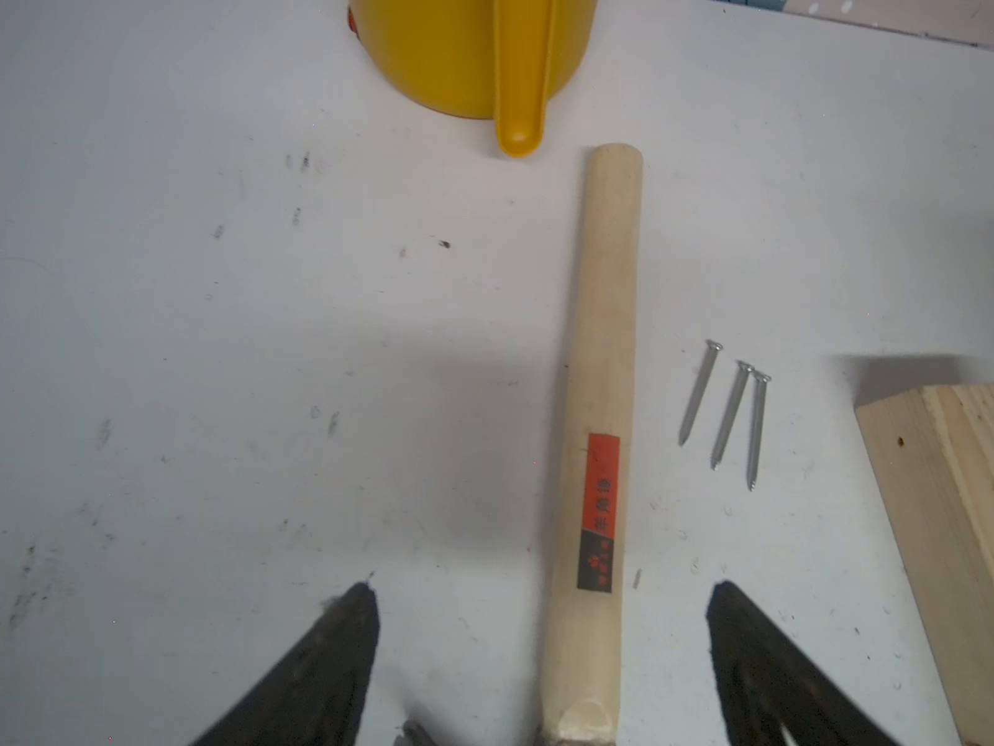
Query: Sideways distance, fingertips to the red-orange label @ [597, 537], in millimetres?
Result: Right: 25 millimetres
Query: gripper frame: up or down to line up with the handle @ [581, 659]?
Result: Down
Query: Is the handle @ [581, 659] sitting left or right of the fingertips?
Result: Right
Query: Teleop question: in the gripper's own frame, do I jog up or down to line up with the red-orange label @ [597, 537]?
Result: Down
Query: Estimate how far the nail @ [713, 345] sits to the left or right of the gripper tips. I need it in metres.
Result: Right: 0.099 metres
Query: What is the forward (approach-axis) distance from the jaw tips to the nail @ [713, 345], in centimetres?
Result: Approximately 15.5 centimetres
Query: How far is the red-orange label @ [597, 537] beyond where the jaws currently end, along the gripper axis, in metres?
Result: Approximately 0.065 metres
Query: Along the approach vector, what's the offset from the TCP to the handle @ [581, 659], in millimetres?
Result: Approximately 34 millimetres
